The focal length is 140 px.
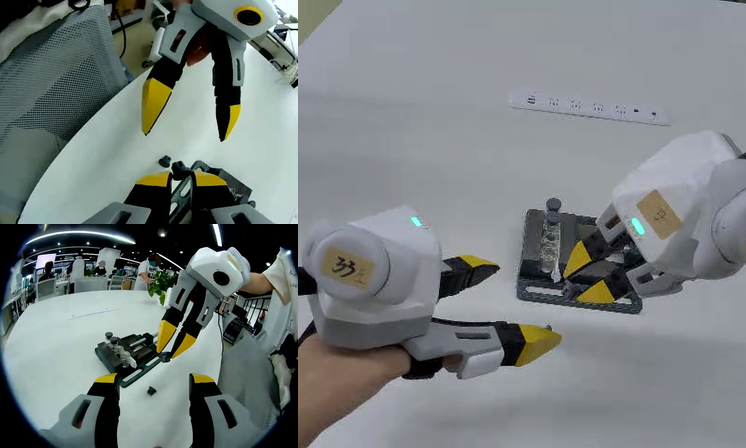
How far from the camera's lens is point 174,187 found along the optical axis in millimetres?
201

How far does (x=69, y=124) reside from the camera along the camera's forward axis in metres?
0.248

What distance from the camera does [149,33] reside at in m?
1.465

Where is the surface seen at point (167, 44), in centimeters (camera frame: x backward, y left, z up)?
(-10.9, -1.4, 5.8)

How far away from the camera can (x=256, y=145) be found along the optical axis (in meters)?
0.238

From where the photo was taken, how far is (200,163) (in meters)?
0.214

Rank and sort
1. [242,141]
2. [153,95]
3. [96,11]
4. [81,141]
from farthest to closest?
[242,141]
[81,141]
[96,11]
[153,95]

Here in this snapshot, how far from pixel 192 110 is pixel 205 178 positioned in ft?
0.610

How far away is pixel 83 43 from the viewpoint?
18.3 cm

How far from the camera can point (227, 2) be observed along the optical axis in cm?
7.3

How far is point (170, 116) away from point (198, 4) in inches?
7.53

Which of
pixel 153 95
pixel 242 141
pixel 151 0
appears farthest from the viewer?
pixel 151 0

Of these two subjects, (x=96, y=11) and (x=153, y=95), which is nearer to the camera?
(x=153, y=95)

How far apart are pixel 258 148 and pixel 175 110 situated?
21.4 centimetres

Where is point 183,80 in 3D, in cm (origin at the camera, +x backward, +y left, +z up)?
(-28.6, -7.4, 6.7)

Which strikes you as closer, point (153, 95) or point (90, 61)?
point (153, 95)

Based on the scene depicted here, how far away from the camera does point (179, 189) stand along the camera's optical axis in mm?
196

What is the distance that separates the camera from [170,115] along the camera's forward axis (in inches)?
9.93

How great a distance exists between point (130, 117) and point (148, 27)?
1.654 meters

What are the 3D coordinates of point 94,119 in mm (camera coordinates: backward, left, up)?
(-237, 98, -13)

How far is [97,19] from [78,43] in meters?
0.046

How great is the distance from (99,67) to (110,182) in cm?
19.1

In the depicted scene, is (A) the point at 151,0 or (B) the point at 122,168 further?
(A) the point at 151,0
